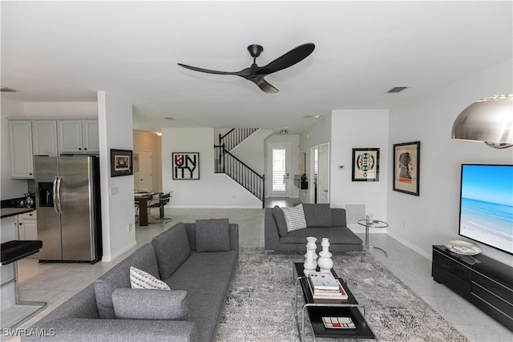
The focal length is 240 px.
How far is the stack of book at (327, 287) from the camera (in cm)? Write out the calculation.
Opposite edges: (309, 274), (347, 299)
Actual size ≈ 40.8 cm
Size in the image = sqrt((347 - 309)^2 + (299 - 274)^2) = 45 px
Depth = focal length * actual size / size in the image = 240 * 40.8 / 45 = 217.6 cm
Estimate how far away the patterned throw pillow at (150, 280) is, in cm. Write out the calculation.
Opposite edges: (130, 285), (170, 288)
Actual size ≈ 30.9 cm
Size in the image = sqrt((170 - 130)^2 + (288 - 285)^2) = 40 px
Depth = focal length * actual size / size in the image = 240 * 30.9 / 40 = 185.4 cm
